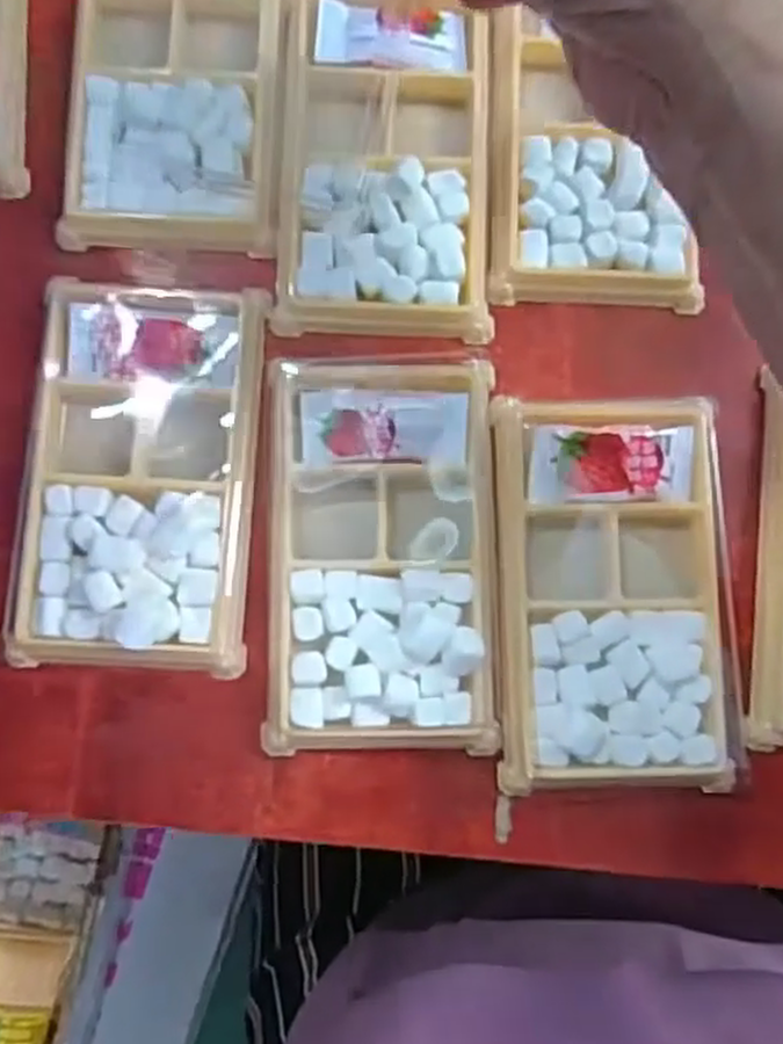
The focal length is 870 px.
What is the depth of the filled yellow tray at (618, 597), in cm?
30.2
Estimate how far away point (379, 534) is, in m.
0.291
